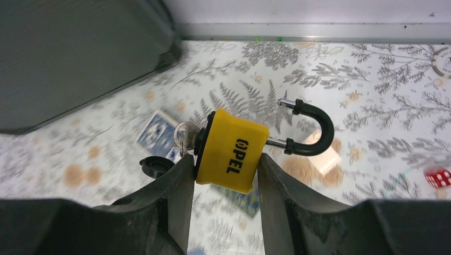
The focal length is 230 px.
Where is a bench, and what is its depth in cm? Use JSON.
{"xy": [372, 69], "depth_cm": 29.9}
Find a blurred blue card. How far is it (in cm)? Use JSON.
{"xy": [157, 132], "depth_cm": 33.7}
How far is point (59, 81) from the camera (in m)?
0.30
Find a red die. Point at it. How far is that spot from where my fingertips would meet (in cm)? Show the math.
Where the fingertips would meet: at (226, 158), depth ≈ 14.9 cm
Red die: at (439, 178), depth ≈ 26.5 cm
Ahead = object depth - fingertip depth = 26.5 - 14.9 = 11.6 cm
Right of the fingertips ≈ 24.7 cm
Down from the fingertips ≈ 3.8 cm
Straight-line distance = √(ahead² + right² + down²) = √(11.6² + 24.7² + 3.8²) = 27.6 cm
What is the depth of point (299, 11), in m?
0.30
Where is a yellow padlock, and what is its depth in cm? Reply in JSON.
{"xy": [231, 151], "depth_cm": 13.4}
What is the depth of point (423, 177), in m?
0.27
